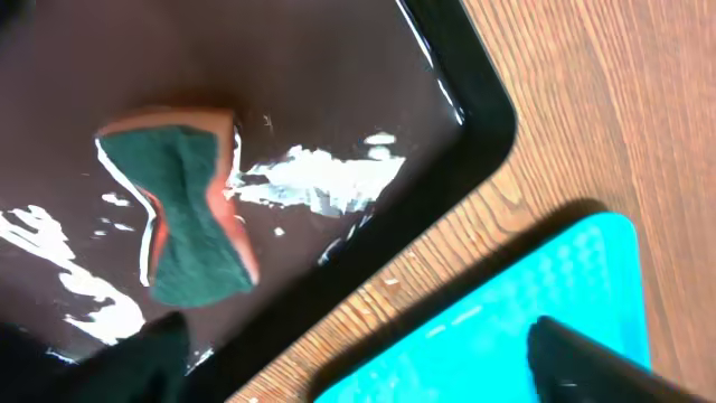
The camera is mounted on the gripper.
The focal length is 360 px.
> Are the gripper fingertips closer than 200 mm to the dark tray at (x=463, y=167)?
yep
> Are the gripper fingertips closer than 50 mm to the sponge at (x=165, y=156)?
nope
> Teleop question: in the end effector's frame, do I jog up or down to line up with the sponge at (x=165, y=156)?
up
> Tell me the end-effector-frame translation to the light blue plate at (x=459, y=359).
right: 84 mm, then down: 180 mm, then forward: 144 mm
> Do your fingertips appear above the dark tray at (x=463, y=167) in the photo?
nope
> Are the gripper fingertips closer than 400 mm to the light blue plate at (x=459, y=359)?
yep
